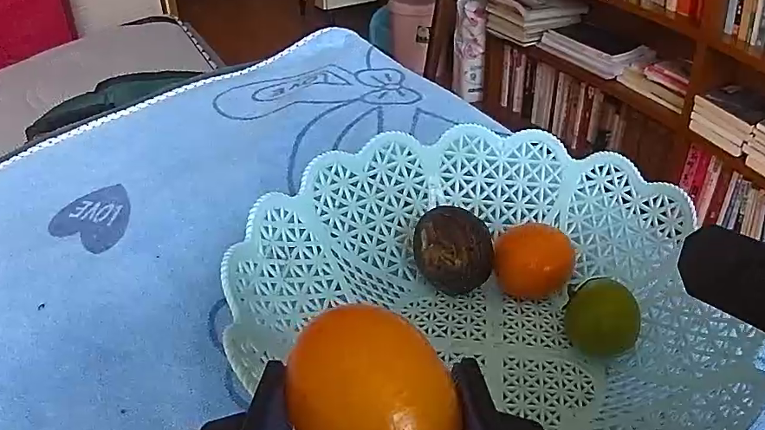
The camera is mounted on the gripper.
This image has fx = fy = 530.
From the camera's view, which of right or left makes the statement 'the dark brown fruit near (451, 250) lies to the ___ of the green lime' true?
left
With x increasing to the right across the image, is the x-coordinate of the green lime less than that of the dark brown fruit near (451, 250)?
no
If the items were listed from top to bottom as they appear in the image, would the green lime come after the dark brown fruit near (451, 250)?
yes
